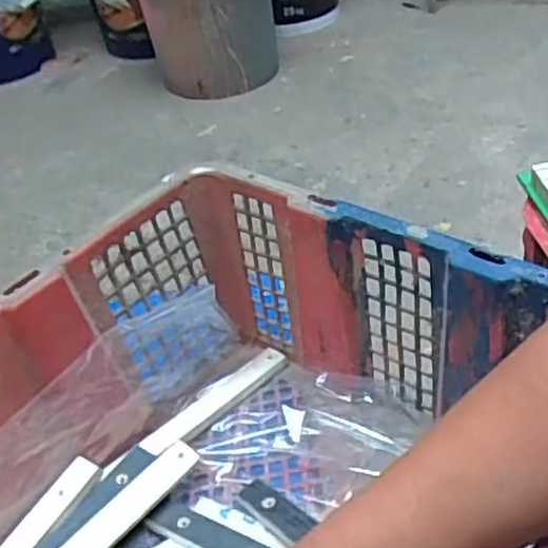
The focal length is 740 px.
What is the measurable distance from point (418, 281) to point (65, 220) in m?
0.99

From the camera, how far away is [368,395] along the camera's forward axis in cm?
52.9

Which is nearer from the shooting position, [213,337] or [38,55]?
[213,337]

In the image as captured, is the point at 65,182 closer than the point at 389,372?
No

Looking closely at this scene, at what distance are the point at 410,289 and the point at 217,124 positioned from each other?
1079 mm

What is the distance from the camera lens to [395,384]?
51.7cm

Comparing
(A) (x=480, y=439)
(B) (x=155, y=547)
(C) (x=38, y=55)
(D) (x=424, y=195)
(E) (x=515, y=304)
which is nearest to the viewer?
(A) (x=480, y=439)

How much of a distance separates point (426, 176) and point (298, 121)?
33.8 cm

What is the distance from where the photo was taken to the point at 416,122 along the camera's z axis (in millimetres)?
1416

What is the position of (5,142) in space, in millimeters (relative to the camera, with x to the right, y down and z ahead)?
(-525, -265, 1558)

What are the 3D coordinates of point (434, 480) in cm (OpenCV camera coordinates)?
(6.0, 7.6, 27.1)

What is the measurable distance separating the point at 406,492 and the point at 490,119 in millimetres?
1230

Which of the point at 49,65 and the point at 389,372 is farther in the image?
the point at 49,65

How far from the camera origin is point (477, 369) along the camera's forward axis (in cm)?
44.2

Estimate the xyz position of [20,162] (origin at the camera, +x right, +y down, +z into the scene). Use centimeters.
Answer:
(-47.5, -21.5, 149.2)

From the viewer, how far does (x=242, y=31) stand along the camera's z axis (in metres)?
1.54

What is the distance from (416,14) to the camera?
1.78 meters

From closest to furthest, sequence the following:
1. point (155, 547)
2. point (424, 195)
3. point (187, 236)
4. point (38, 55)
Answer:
point (155, 547) < point (187, 236) < point (424, 195) < point (38, 55)

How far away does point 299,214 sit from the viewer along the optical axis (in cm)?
47.6

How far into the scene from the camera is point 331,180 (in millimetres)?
1308

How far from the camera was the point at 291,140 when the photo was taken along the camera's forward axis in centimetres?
142.3

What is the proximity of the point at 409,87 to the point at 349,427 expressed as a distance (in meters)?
1.16

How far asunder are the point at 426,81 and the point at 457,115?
169 millimetres
